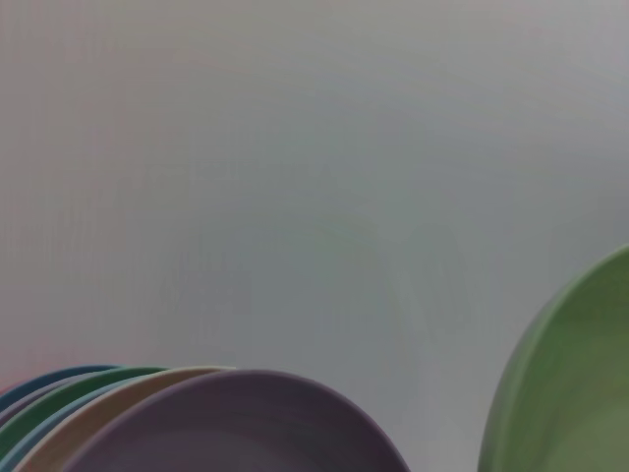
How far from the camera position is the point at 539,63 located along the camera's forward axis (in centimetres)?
58.3

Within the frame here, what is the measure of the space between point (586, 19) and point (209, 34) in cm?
38.6

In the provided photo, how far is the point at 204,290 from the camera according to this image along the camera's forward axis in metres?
0.454

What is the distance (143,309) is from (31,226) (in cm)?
9.6

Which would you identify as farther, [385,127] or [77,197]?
[385,127]

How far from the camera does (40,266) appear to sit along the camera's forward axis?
1.382 feet

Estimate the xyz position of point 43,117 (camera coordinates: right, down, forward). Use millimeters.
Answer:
(-191, -88, 437)

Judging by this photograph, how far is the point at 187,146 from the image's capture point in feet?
1.529

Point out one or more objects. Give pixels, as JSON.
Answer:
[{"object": "beige plate", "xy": [129, 398]}, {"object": "dark green plate", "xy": [74, 392]}, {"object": "lilac plate", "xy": [247, 428]}, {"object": "light mint-green plate", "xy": [575, 384]}, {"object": "blue plate", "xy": [44, 382]}]

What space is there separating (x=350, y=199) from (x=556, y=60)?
0.266 meters

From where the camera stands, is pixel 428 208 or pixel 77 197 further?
pixel 428 208

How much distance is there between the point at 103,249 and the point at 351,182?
0.205 meters

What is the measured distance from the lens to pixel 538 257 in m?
0.558

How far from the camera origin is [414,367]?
501mm

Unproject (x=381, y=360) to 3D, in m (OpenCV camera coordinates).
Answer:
(0.061, 0.100, 0.492)

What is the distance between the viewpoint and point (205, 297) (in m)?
0.453

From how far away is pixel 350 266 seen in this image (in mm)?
496
